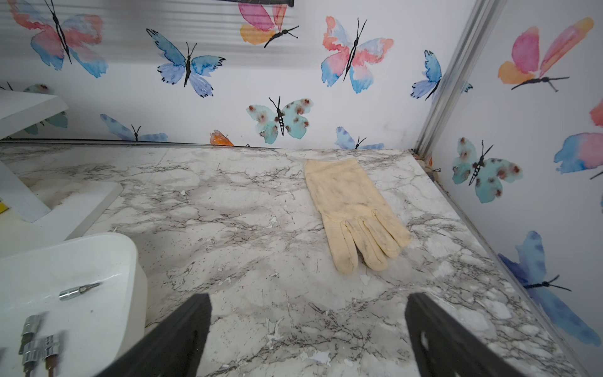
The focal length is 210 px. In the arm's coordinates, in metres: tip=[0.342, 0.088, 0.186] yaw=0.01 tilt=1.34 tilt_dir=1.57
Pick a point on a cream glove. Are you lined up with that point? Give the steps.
Cream glove: at (361, 221)
Going straight down, the gripper lands: below the picture
Error right in the picture: about 0.102 m
Error up in the picture: about 0.195 m
Picture right, in the arm's axes = (cos(yaw), sin(yaw)) = (cos(0.01), sin(0.01)) = (1.000, 0.010)
Picture up, in the arm's axes = (-sin(yaw), cos(yaw)) = (-0.010, 1.000)
Move = error right * picture right + error up * picture up = 0.102 * (1.000, 0.010) + 0.195 * (-0.010, 1.000) = (0.100, 0.196) m
Target = tip + move = (0.342, 0.088) + (0.100, 0.196) = (0.442, 0.284) m
Length of the move = sqrt(0.100^2 + 0.196^2) = 0.220 m
Lined up (within 0.02 m)? 0.220 >= 0.02, so no
